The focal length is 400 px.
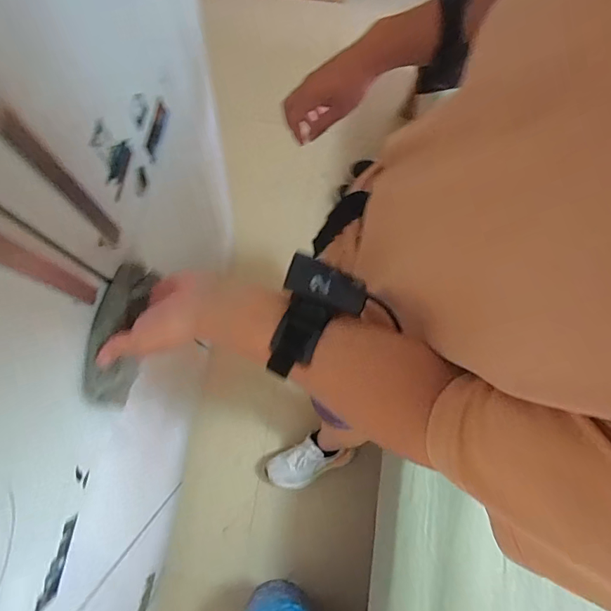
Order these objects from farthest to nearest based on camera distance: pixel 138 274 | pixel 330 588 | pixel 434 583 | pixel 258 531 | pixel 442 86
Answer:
1. pixel 258 531
2. pixel 330 588
3. pixel 434 583
4. pixel 442 86
5. pixel 138 274

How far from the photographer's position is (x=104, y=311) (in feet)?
1.230

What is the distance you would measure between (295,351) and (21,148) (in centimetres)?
23.6

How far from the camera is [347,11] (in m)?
1.792

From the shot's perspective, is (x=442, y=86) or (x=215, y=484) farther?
(x=215, y=484)

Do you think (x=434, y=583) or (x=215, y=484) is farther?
(x=215, y=484)

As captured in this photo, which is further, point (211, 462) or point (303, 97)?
point (211, 462)

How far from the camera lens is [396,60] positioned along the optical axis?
1.572 feet

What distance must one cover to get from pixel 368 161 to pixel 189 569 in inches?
59.46

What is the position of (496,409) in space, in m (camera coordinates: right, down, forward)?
(0.117, 0.064, 0.267)

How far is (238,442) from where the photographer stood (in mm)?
1294

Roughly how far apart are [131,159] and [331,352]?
0.909 ft

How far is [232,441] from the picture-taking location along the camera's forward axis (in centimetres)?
128.9

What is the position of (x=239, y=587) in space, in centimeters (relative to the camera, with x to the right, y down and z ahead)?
(-20.4, 83.6, 123.0)

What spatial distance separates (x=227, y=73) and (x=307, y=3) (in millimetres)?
661

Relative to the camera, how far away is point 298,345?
0.340 meters

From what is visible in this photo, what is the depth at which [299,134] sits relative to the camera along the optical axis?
562 millimetres

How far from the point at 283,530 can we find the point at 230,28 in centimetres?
192.7

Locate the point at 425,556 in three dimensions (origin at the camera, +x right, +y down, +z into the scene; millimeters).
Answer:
(227, 483, 832)

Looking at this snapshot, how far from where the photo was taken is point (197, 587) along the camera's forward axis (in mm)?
1209

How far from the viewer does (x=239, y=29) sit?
5.406 ft

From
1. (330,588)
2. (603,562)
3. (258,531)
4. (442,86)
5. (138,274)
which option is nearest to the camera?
(603,562)

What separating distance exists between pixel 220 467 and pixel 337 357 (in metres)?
1.076
